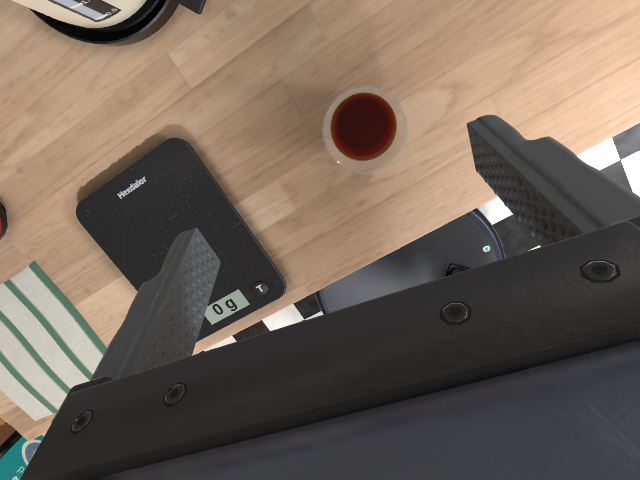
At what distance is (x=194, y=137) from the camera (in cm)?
43.1

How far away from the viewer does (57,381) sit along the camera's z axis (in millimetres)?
570

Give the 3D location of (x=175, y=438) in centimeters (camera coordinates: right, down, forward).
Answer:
(-2.3, 3.2, 6.2)

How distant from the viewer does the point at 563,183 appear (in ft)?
0.302

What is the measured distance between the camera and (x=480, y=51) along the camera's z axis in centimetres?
38.1

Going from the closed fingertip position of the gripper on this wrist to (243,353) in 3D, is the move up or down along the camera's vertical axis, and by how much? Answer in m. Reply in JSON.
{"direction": "down", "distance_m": 0.037}

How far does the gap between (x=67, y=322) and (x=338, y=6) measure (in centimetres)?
51.7

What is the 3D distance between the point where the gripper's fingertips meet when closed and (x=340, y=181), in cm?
28.6

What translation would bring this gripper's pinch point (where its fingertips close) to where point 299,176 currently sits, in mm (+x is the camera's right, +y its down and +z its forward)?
(-27, -55, 282)

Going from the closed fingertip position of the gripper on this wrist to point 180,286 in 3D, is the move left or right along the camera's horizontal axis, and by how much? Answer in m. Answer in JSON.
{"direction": "left", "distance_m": 0.052}

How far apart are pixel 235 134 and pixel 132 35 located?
0.131m

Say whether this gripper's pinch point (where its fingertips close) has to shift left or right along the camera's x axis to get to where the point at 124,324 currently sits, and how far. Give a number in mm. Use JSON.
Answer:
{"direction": "left", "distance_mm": 65}

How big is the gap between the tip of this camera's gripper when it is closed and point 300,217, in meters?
0.300

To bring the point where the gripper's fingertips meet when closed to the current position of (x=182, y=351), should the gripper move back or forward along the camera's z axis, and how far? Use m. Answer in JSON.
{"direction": "back", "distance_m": 0.030}

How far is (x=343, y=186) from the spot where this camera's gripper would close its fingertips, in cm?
28.7

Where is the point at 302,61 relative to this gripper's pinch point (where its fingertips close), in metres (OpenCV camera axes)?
(-0.022, -0.165, 0.241)

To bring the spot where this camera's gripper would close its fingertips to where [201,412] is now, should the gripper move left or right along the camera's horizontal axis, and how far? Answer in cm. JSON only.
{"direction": "left", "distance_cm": 2.4}

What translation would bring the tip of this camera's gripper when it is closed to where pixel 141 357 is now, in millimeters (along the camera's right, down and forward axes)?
(-53, 48, -48)

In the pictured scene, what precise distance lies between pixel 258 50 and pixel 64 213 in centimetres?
30.6

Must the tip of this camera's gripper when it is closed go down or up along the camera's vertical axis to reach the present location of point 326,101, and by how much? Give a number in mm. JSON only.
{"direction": "up", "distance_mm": 128}
